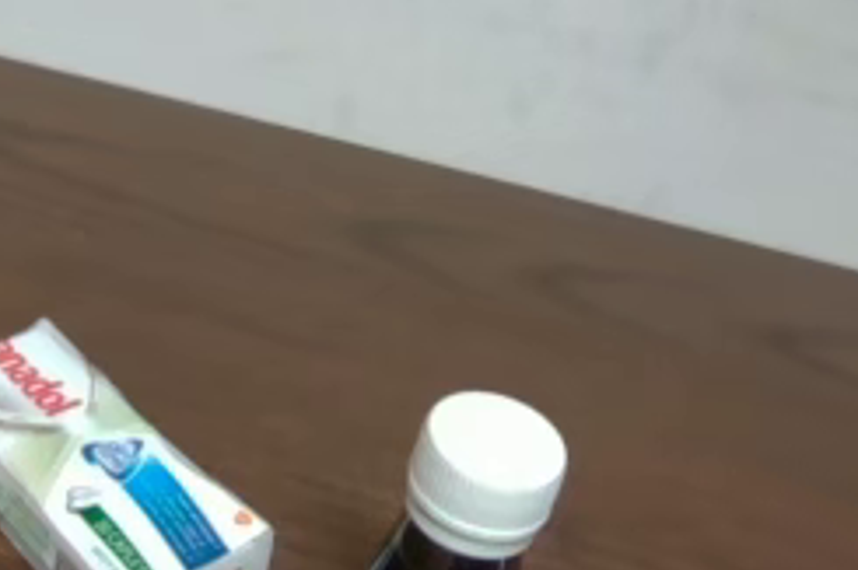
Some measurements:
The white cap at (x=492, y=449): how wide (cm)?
2.9 cm
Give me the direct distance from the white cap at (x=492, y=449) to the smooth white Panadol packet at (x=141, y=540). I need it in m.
0.112 m
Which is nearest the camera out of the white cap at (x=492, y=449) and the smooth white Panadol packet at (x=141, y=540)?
the white cap
